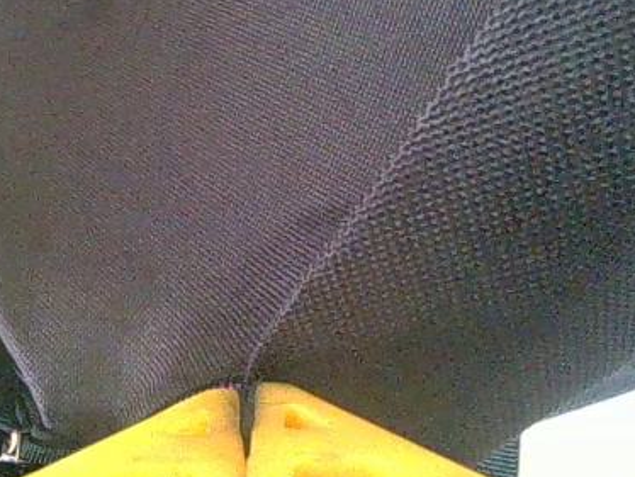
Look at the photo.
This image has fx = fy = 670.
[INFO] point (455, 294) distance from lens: 4.3 in.
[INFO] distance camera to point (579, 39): 3.6 in.
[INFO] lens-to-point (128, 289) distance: 6.7 in.
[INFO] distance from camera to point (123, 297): 6.7 in.
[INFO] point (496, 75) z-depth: 3.7 in.
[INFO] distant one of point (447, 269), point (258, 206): Point (258, 206).
